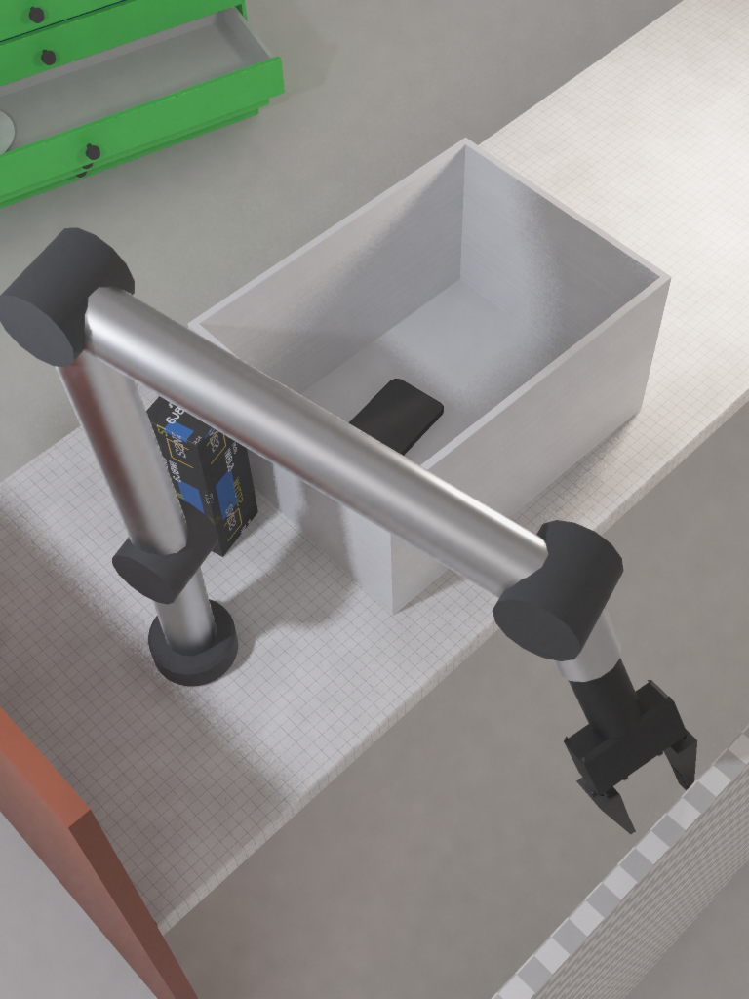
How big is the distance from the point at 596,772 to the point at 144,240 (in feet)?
6.102

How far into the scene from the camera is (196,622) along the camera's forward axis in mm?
1279

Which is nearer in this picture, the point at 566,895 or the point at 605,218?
the point at 605,218

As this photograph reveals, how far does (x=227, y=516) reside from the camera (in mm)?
1396

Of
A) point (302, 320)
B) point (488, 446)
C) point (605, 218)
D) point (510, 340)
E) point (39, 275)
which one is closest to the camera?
point (39, 275)

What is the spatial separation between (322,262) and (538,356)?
1.023 feet

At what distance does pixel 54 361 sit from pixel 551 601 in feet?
1.294

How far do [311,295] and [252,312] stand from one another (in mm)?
88

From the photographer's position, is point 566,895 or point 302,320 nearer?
point 302,320

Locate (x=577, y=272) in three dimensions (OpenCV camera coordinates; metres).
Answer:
(0.226, -0.252, 1.454)

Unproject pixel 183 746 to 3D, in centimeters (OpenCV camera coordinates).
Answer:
(-19.1, 24.8, 131.0)

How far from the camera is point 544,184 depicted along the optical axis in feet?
5.728

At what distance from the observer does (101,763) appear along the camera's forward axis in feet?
4.272

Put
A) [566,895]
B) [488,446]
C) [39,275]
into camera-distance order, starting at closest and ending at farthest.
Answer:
1. [39,275]
2. [488,446]
3. [566,895]

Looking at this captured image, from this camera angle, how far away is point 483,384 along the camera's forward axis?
1.554 m

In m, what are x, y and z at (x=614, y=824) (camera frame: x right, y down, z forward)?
(0.351, 0.475, 1.912)

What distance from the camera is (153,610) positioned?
1398mm

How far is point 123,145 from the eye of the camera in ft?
8.068

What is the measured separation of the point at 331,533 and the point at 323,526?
12mm

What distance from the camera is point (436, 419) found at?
1.522 metres

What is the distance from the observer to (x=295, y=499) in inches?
55.11

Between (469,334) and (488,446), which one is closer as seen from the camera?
(488,446)

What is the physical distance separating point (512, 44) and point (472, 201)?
61.11 inches
